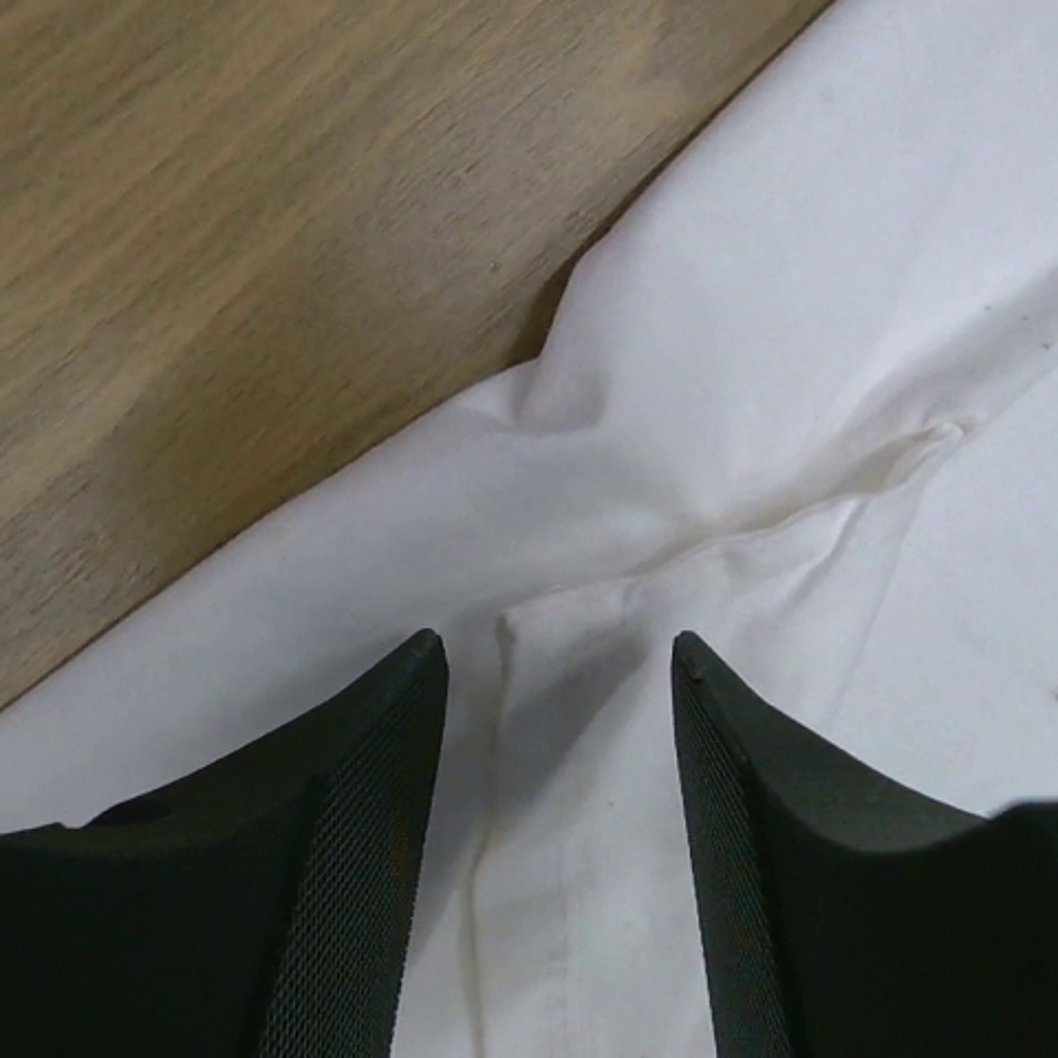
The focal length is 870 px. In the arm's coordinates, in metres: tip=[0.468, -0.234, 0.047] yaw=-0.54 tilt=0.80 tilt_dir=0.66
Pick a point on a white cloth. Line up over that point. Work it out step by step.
White cloth: pixel (968, 199)
Going straight down, the gripper lands at: (519, 620)
Offset right in the picture ≈ 0.102 m
Offset up in the picture ≈ 0.087 m
Picture right, in the arm's axes = (cos(yaw), sin(yaw)) = (cos(-0.54), sin(-0.54)) = (0.858, -0.514)
Picture up, in the arm's axes = (-sin(yaw), cos(yaw)) = (0.514, 0.858)
Move = offset right · picture right + offset up · picture up = 0.102 · (0.858, -0.514) + 0.087 · (0.514, 0.858) = (0.132, 0.022) m
Goal = tip + move = (0.468, -0.234) + (0.132, 0.022) = (0.600, -0.212) m
Length of the move = √(0.132² + 0.022²) = 0.134 m
Lined up already (within 0.02 m)? 0.134 ≥ 0.02, so no
